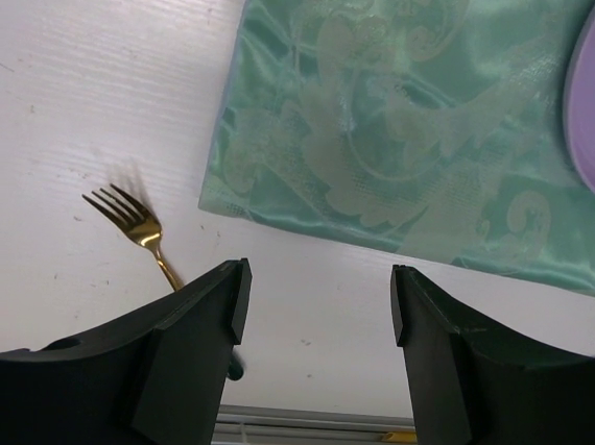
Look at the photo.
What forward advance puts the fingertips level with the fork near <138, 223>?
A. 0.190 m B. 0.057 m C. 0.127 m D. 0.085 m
D.
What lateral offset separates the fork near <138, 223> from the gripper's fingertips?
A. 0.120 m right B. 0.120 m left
B.
